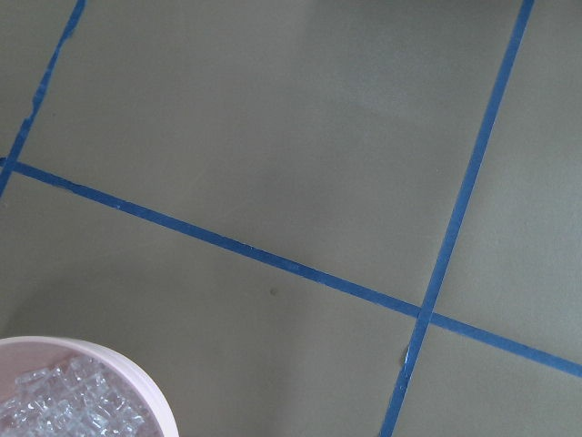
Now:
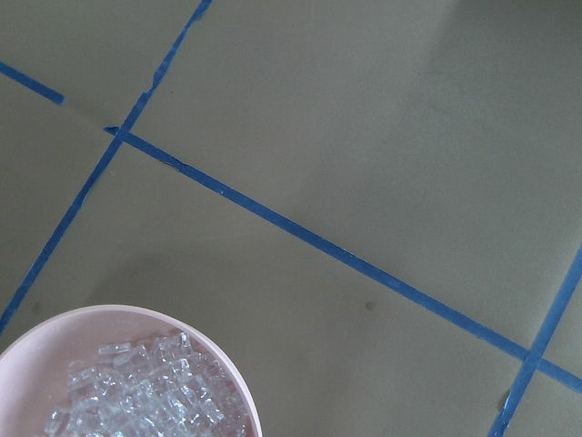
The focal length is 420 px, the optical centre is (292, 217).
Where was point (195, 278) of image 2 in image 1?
[104, 293]
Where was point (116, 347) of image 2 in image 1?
[34, 374]
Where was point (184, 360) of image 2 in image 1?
[99, 375]
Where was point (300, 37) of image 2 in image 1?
[173, 43]
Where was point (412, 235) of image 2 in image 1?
[304, 219]
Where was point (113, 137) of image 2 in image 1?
[1, 168]
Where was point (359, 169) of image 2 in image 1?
[247, 165]
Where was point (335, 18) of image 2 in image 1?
[204, 20]
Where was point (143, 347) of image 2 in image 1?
[58, 370]
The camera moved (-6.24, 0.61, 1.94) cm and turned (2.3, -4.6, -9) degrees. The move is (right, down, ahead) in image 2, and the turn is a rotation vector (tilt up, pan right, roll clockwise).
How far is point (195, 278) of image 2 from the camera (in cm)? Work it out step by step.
In image 1: (104, 293)
Lens distortion: small
Without the rotation = (104, 293) rotated by (-2.3, 4.6, 9) degrees = (131, 281)
Shift in x = 131 - 195 = -64 px
Pixels from centre = 131 - 292 = -161 px
Depth = (focal length × move right - pixels from centre × move ahead) / shift = (420 × (-6.24) - (-161) × 1.94) / (-64) = (-2620.8 - (-312.34)) / (-64) = -2308.46 / (-64) = 36.1 cm
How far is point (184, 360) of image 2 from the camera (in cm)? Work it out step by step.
In image 1: (99, 375)
Lens distortion: small
Without the rotation = (99, 375) rotated by (-2.3, 4.6, 9) degrees = (113, 359)
Shift in x = 113 - 184 = -71 px
Pixels from centre = 113 - 292 = -179 px
Depth = (focal length × move right - pixels from centre × move ahead) / shift = (420 × (-6.24) - (-179) × 1.94) / (-71) = (-2620.8 - (-347.26)) / (-71) = -2273.54 / (-71) = 32.0 cm
